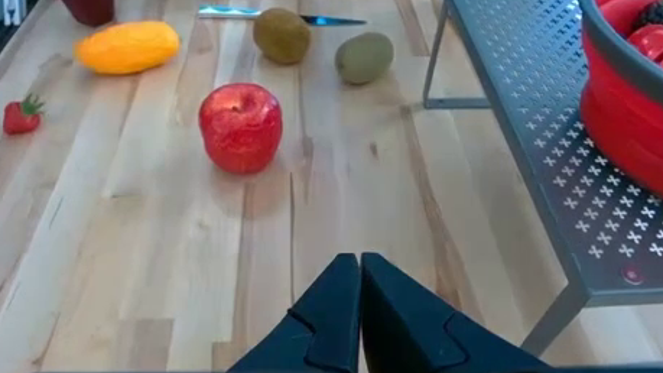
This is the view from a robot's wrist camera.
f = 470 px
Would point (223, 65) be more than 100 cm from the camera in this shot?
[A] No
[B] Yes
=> A
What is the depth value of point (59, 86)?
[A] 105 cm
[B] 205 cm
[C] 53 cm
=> C
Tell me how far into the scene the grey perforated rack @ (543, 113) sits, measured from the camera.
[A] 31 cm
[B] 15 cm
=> A
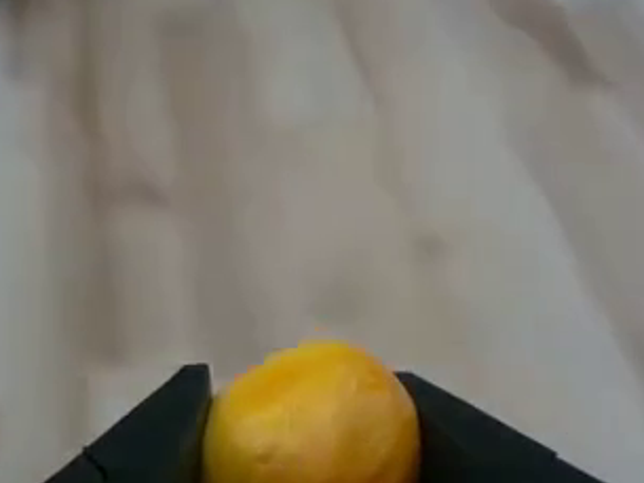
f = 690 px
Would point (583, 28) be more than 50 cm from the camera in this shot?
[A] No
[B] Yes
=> A
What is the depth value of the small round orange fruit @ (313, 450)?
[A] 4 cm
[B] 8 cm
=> B
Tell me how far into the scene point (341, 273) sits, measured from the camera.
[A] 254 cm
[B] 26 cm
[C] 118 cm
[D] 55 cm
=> B
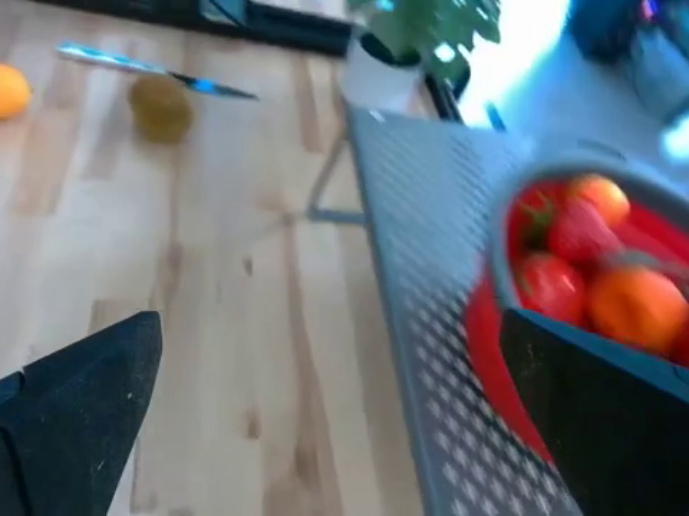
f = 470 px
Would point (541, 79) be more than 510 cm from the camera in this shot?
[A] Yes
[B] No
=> B
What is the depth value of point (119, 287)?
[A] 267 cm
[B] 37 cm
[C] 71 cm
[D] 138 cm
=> B
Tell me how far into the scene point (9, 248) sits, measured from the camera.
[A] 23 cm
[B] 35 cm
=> B
